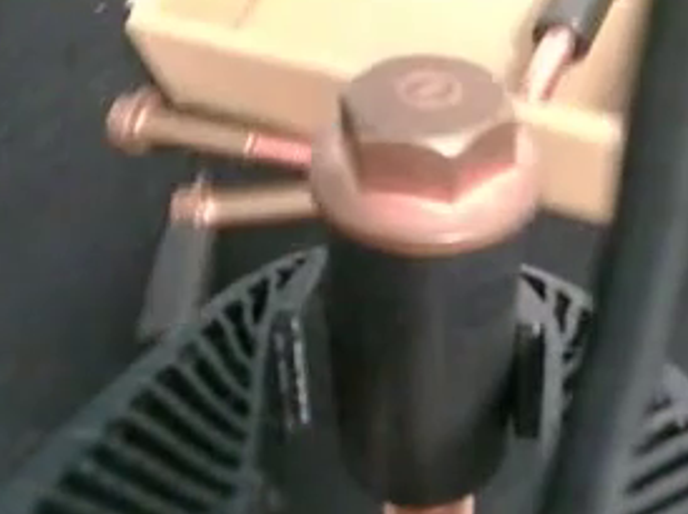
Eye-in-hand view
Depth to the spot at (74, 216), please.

14.3 inches.

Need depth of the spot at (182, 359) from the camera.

4.4 inches.

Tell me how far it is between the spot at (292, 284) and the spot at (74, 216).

9.9 inches.

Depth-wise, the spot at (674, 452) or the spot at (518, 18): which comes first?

The spot at (674, 452).

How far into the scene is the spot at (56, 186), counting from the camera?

14.6 inches.

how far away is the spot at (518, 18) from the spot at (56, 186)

6.2 inches.

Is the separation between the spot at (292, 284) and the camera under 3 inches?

No.

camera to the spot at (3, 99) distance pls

15.7 inches.

